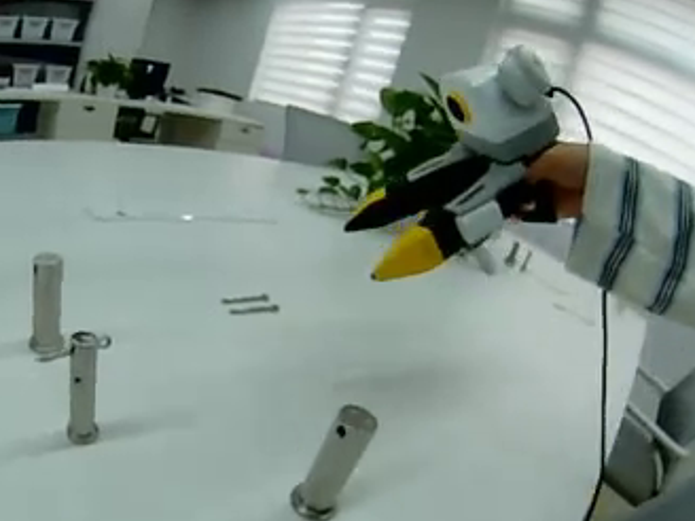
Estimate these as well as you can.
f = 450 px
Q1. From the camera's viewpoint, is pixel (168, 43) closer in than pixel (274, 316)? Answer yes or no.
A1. No

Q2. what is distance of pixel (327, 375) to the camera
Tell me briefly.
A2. 342 mm.

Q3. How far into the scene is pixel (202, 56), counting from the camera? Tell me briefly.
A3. Estimated at 4741 mm.

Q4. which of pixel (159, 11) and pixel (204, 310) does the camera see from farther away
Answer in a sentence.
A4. Pixel (159, 11) sits farther back.

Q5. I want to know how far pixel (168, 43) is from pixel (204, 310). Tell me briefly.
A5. Somewhere around 5506 mm.

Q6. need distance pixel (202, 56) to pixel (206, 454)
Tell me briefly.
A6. About 5422 mm.

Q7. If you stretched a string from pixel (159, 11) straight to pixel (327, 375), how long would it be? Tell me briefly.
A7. Looks like 5635 mm.

